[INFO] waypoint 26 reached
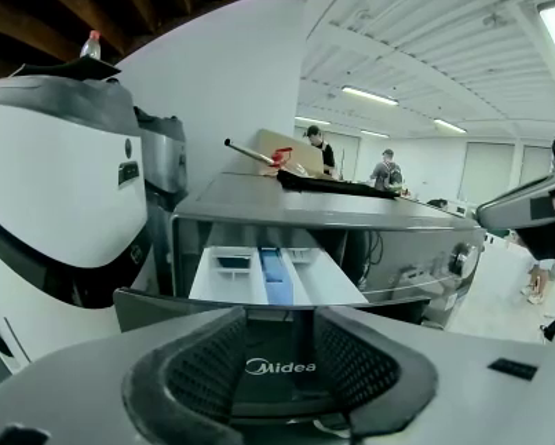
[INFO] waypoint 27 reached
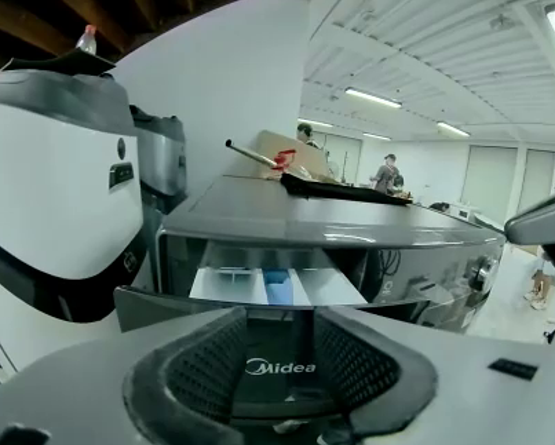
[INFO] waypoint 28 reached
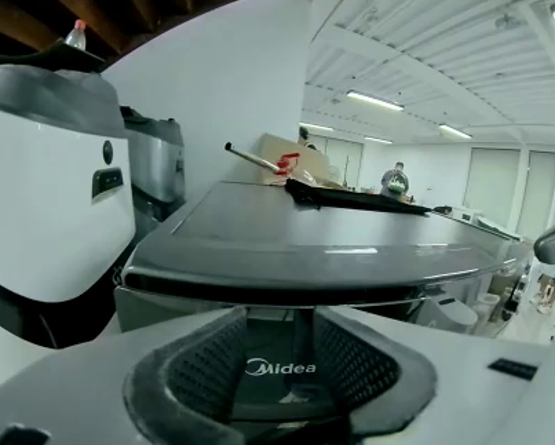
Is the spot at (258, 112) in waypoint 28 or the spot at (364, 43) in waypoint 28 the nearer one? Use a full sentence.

From the camera's viewpoint, the closer of the spot at (258, 112) in waypoint 28 and the spot at (364, 43) in waypoint 28 is the spot at (258, 112) in waypoint 28.

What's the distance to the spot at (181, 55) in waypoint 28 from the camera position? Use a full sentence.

The spot at (181, 55) in waypoint 28 lies at roughly 1091 mm from the camera.

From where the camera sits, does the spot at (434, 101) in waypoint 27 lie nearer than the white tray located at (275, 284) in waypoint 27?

No.

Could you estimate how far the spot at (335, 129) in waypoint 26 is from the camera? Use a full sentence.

The distance from the camera to the spot at (335, 129) in waypoint 26 is 4517 mm.

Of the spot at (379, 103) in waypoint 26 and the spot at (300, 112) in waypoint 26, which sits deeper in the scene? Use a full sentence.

Comparing the spot at (300, 112) in waypoint 26 and the spot at (379, 103) in waypoint 26, the more distant object is the spot at (300, 112) in waypoint 26.

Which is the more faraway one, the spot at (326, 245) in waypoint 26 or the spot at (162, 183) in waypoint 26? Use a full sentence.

Between the spot at (326, 245) in waypoint 26 and the spot at (162, 183) in waypoint 26, the more distant from the lens is the spot at (162, 183) in waypoint 26.

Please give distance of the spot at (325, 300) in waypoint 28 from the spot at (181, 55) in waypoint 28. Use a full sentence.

The 3D distance between the spot at (325, 300) in waypoint 28 and the spot at (181, 55) in waypoint 28 comes to 1671 mm.

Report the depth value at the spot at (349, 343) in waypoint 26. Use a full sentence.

The z-distance from the camera to the spot at (349, 343) in waypoint 26 is 76 mm.

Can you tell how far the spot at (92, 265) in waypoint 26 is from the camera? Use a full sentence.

The spot at (92, 265) in waypoint 26 sits 343 mm from the camera.

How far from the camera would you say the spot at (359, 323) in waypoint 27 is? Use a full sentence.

From the lens, the spot at (359, 323) in waypoint 27 is about 76 mm away.

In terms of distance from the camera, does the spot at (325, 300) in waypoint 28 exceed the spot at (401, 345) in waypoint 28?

Yes.

